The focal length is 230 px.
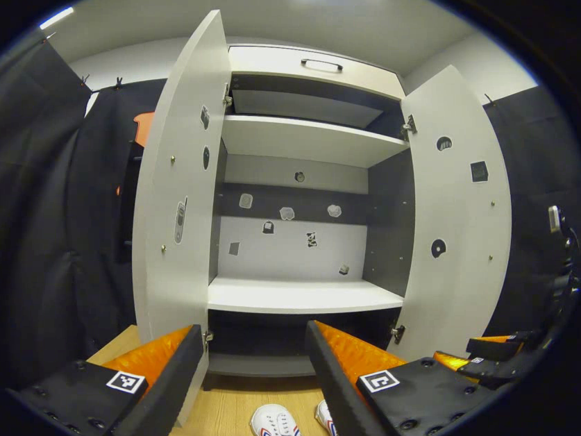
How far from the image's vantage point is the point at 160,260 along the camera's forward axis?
7.14 inches

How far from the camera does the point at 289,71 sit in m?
0.496

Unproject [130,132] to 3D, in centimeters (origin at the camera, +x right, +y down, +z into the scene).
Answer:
(-73.0, -47.9, 77.0)

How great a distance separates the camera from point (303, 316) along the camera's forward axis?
67.6 cm

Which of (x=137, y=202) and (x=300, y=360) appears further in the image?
(x=300, y=360)

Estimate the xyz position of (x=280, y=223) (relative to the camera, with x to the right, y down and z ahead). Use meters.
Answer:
(-0.032, 0.022, 0.736)

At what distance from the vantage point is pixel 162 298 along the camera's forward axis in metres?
0.182

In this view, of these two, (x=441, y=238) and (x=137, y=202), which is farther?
(x=441, y=238)

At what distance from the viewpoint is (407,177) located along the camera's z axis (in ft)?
1.798

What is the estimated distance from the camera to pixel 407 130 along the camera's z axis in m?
0.513

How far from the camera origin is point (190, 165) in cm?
26.1

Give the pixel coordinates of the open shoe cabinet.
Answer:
(300, 295)

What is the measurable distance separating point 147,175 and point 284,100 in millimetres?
631

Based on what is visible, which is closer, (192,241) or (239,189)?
(192,241)

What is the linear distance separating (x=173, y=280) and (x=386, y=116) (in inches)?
30.56

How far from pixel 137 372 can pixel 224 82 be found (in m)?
0.572

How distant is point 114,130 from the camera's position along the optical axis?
0.749 m

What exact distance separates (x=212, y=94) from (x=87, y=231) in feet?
2.928
